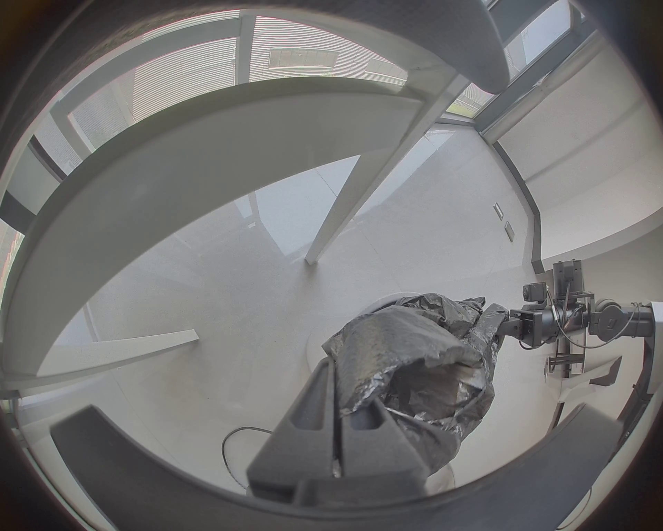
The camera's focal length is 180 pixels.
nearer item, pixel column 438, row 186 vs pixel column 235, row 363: Pixel column 235, row 363
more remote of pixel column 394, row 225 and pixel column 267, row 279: Pixel column 394, row 225
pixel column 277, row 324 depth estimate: 37.7 cm
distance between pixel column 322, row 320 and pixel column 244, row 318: 17.8 cm
